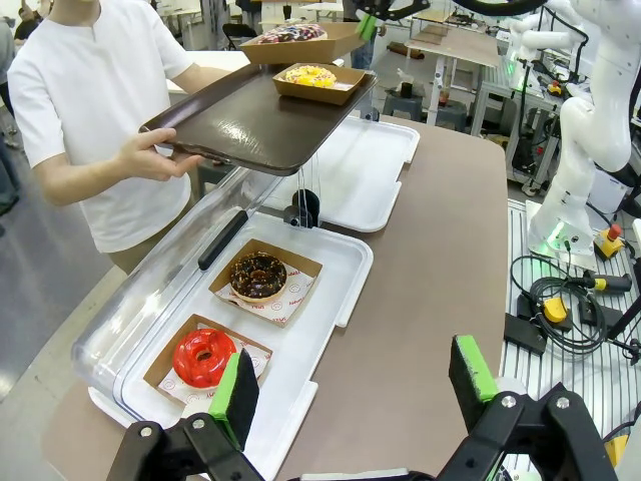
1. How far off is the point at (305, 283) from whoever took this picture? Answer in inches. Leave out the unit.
23.5
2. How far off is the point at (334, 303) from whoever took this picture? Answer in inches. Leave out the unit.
22.6
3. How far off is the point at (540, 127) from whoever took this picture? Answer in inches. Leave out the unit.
93.0
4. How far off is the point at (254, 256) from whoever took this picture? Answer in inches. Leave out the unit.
24.0
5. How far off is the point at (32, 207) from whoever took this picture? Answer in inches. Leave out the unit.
82.6
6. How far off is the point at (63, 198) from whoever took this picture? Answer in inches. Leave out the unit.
19.6
